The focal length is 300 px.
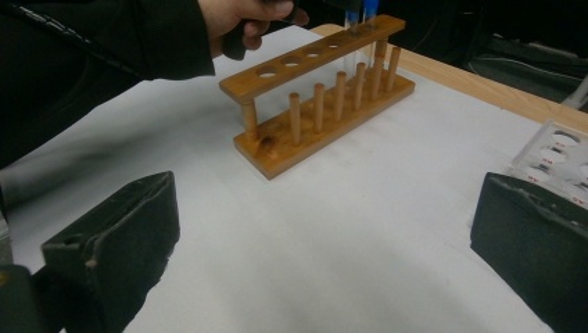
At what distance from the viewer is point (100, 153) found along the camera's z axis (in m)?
0.349

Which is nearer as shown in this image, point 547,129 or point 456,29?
point 547,129

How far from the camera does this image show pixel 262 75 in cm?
30.1

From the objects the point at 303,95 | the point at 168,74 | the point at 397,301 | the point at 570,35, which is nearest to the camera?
the point at 397,301

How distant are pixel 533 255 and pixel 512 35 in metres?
2.316

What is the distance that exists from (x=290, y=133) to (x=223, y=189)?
9.3cm

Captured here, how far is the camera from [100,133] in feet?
1.228

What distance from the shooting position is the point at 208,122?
1.244 feet

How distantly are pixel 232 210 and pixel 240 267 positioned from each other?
0.192ft

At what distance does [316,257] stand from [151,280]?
0.183 meters

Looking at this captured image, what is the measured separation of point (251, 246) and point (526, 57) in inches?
82.19

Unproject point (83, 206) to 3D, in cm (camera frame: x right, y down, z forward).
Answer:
(-20.5, 3.9, 29.3)

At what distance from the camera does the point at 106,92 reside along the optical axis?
0.878 ft

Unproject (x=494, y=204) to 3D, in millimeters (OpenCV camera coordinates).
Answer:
(53, 10, 79)

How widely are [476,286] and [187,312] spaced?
211 millimetres

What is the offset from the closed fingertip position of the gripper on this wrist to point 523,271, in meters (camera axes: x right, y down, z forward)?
(0.047, 0.019, -0.040)

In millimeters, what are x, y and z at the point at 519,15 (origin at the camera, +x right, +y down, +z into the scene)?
(1322, -878, 1752)

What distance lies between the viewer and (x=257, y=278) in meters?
0.233

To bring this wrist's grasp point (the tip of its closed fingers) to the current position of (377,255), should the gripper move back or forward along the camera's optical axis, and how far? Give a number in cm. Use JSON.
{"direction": "forward", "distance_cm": 12.8}

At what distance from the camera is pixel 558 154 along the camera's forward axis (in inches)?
8.33

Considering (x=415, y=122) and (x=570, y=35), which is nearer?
(x=415, y=122)

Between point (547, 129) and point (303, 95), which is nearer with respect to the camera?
point (547, 129)

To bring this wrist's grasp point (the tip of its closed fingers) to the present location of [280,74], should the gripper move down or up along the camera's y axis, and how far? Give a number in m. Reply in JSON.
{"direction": "up", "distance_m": 0.093}

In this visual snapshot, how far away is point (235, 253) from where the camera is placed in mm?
249

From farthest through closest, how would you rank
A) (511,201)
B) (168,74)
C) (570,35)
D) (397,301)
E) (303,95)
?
(570,35) > (303,95) > (168,74) > (397,301) > (511,201)

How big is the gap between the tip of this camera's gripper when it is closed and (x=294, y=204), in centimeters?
17.2

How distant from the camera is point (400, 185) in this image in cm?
29.1
